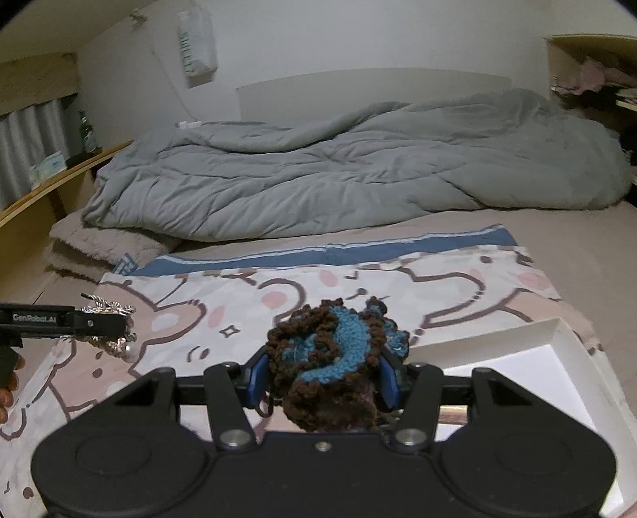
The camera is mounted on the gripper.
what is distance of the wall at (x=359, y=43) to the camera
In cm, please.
96.0
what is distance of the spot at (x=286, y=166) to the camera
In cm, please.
87.0
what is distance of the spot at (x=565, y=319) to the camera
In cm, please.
32.5
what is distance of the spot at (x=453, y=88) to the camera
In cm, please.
100.7
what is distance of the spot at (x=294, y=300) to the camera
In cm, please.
50.4
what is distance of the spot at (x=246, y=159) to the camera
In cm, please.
89.8
